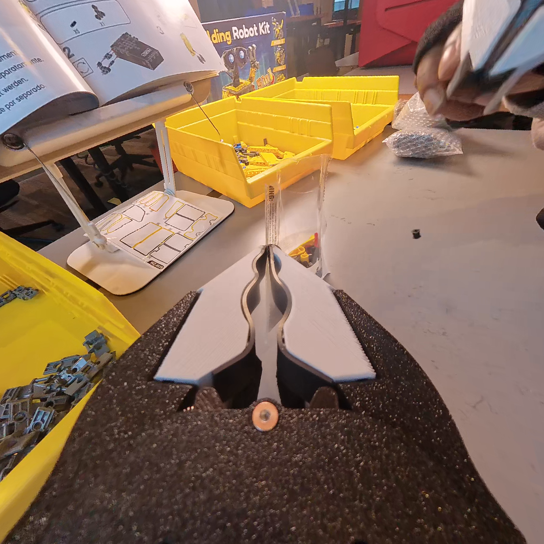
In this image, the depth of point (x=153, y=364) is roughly 67 mm.
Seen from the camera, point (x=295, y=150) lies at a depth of 478 mm.
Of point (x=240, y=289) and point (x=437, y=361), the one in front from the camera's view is point (x=240, y=289).
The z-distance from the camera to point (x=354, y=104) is 556 mm.
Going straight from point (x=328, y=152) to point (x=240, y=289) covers 413 mm.
